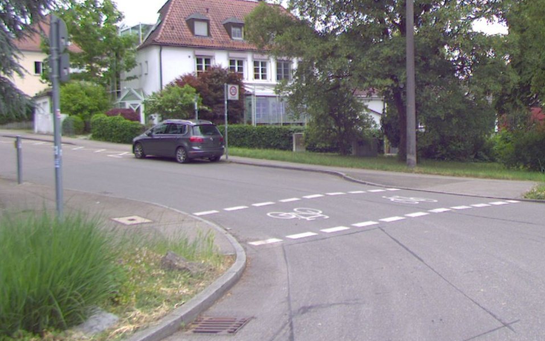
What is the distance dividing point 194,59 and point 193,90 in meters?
7.89

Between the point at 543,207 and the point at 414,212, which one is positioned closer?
the point at 414,212

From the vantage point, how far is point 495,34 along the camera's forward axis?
66.5 feet

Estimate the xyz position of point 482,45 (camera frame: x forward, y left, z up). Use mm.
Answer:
(23304, -9066, 5167)

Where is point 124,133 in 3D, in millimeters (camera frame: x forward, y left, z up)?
(31994, 7816, 1931)

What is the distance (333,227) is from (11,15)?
7507 mm

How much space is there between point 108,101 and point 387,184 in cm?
2857

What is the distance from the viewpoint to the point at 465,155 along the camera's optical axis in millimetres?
32520

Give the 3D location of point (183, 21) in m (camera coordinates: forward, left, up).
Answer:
(42.77, 6.44, 10.56)

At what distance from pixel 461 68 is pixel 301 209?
14002 mm

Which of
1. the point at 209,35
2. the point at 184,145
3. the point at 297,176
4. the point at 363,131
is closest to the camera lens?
the point at 297,176

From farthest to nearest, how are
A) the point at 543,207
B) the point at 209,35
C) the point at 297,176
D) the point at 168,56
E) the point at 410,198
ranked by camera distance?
the point at 209,35
the point at 168,56
the point at 297,176
the point at 410,198
the point at 543,207

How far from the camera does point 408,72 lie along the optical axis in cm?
2050

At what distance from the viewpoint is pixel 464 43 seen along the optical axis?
63.9ft

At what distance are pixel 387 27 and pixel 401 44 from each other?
17.9 ft

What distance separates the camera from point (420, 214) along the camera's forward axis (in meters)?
10.7

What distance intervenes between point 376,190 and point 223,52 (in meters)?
29.6

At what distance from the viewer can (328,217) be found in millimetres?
10814

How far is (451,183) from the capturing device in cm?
1599

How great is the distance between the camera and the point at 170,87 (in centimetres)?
3375

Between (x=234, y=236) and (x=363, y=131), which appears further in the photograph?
(x=363, y=131)

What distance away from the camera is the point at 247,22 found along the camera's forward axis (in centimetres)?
2515

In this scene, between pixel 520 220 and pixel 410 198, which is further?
pixel 410 198
